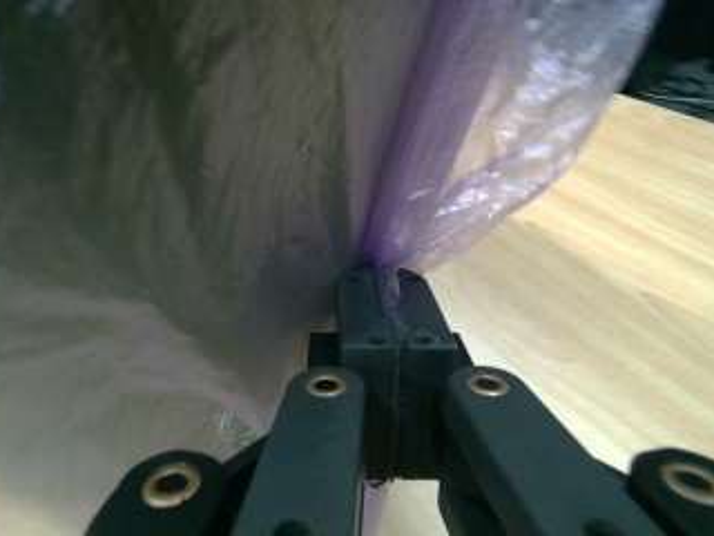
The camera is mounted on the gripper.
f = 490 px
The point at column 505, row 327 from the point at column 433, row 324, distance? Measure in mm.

167

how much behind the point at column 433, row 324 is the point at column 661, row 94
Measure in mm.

1576

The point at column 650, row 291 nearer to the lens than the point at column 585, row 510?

No

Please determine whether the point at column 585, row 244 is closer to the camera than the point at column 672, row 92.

Yes

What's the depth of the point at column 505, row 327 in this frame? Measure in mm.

244

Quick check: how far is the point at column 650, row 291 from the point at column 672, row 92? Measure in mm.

1794

